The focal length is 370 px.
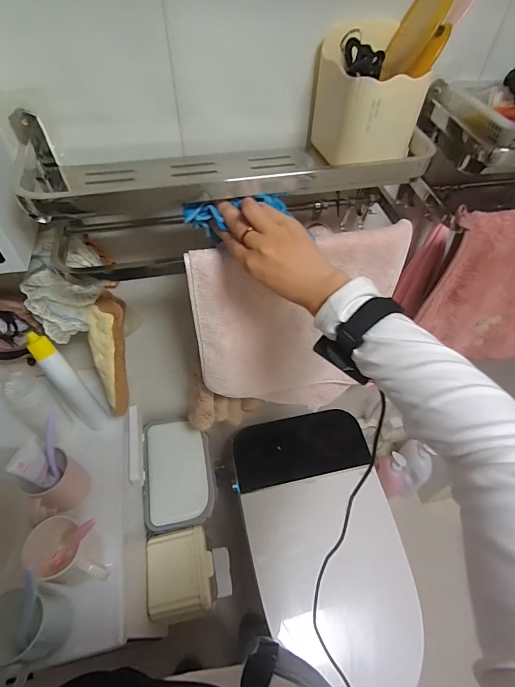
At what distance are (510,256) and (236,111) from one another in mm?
437

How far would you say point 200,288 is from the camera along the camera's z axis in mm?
463

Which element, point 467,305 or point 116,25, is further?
point 467,305

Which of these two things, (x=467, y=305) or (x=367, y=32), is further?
(x=467, y=305)

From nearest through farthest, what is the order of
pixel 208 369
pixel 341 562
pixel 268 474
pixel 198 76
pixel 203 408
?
1. pixel 198 76
2. pixel 208 369
3. pixel 203 408
4. pixel 341 562
5. pixel 268 474

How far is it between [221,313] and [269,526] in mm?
660

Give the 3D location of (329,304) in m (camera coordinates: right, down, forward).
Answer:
(0.070, -0.038, 0.354)

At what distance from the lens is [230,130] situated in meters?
0.475

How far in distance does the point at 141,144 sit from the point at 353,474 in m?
0.894

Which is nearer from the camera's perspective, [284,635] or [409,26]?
[409,26]

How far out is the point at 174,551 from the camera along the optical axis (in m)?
0.785

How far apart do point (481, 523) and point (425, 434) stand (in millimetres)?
79

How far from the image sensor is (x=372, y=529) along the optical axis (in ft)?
3.048

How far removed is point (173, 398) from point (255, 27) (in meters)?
0.748

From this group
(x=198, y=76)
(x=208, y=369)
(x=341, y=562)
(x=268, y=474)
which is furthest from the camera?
(x=268, y=474)

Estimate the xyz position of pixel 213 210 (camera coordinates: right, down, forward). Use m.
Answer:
(-0.047, -0.143, 0.393)

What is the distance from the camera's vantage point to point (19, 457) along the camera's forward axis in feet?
1.716

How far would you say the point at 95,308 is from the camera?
54.1 cm

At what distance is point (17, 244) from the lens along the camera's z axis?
16.80 inches

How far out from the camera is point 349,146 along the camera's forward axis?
1.366 ft

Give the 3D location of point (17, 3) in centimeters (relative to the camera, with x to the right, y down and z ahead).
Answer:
(-22.9, -32.4, 34.9)

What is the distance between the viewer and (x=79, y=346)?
714 millimetres

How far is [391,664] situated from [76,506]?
2.431ft
